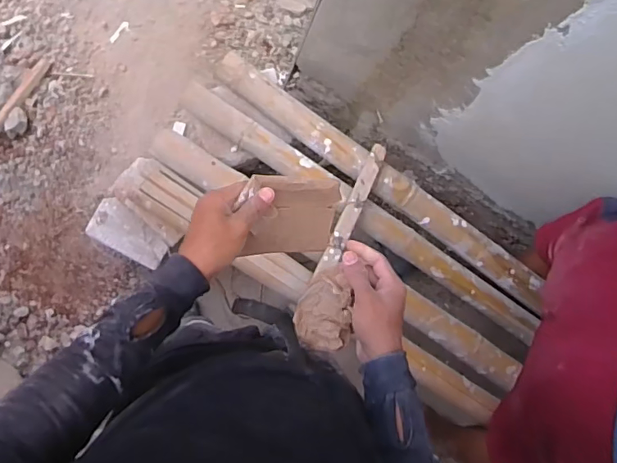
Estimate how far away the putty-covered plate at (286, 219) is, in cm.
56.7
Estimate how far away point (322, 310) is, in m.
0.56
